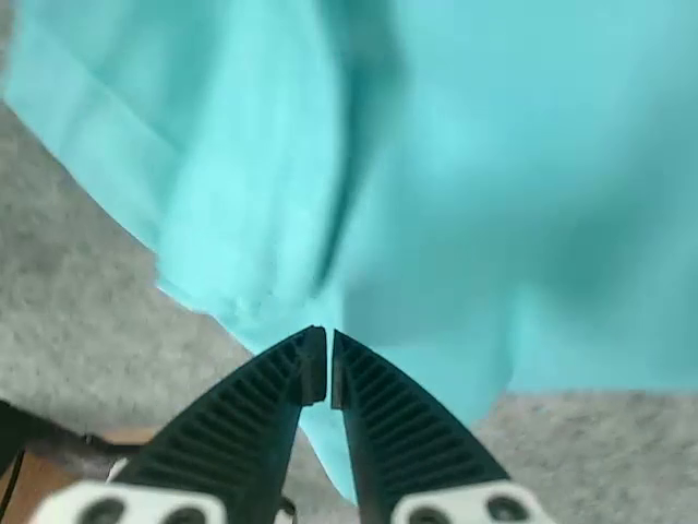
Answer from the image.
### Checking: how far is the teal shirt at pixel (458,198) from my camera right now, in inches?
5.7 inches

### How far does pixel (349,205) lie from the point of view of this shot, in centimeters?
15.0 centimeters

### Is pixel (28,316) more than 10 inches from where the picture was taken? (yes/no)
no

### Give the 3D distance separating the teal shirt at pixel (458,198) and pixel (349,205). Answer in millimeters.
33 millimeters

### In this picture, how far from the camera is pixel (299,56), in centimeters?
12.4 centimeters

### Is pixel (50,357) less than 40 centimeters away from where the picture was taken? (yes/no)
yes

